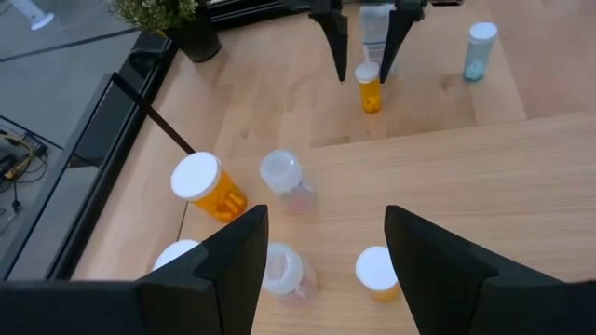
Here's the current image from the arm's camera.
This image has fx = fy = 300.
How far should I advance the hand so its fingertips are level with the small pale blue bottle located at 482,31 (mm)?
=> 245 millimetres
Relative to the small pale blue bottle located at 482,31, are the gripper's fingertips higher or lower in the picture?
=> lower
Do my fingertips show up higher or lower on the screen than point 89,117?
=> lower
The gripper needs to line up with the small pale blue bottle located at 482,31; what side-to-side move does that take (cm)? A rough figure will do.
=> 18 centimetres to the right
